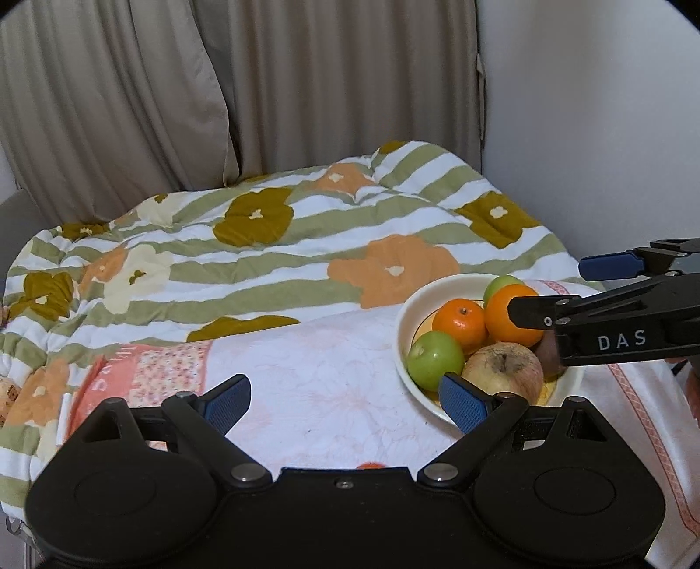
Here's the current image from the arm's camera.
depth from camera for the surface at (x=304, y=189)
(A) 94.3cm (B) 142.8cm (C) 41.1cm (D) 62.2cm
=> (A)
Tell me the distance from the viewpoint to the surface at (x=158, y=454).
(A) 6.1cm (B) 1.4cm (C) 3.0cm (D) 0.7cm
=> (A)
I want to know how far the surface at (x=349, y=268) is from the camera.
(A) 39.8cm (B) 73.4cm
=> (B)
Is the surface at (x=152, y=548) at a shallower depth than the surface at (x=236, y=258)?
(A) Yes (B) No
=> (A)
